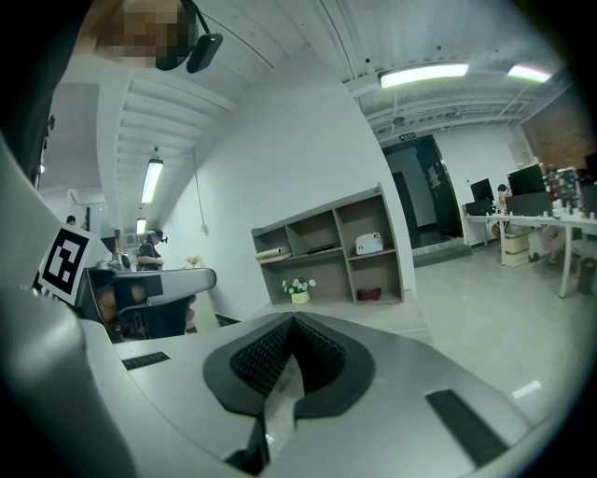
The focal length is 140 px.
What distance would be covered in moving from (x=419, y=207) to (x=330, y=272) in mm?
3488

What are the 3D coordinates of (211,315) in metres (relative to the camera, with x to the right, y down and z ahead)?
(-1.070, 0.903, 1.481)

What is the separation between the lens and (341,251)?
2.687 feet

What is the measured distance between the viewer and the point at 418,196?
8.874 ft

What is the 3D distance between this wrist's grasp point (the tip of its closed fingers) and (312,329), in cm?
2.9

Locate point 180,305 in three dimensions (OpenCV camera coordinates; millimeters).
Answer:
(-133, 72, 125)

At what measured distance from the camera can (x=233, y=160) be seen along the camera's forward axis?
1.158 m

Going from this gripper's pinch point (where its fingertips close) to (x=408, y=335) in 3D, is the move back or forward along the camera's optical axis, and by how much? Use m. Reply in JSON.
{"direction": "forward", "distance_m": 0.256}

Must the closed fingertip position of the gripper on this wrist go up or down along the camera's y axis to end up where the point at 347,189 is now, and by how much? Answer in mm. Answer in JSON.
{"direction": "up", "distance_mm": 359}

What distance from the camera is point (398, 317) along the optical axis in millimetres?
475

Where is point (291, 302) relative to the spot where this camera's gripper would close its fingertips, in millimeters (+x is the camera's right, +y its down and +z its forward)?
(-34, 384, 865)

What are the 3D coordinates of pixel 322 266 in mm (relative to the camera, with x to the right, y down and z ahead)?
(163, 156, 898)

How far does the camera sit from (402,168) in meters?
2.748

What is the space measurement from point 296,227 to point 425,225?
3.620 m

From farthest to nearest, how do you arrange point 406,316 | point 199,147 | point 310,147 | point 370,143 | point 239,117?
1. point 199,147
2. point 239,117
3. point 310,147
4. point 370,143
5. point 406,316

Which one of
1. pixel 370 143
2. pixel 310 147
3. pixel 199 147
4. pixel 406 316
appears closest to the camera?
pixel 406 316

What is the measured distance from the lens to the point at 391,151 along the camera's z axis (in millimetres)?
2659

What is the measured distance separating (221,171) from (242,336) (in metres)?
1.619

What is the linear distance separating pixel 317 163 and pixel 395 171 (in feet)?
10.926

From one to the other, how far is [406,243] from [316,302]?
2.102 feet

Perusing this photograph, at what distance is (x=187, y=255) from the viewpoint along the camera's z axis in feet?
6.567

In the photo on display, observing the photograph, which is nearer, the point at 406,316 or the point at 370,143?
the point at 406,316

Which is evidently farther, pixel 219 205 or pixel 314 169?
pixel 219 205

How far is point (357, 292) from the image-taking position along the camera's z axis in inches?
30.17

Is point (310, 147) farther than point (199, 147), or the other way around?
point (199, 147)

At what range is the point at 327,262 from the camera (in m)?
0.875

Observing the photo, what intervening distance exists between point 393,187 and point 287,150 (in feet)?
2.359
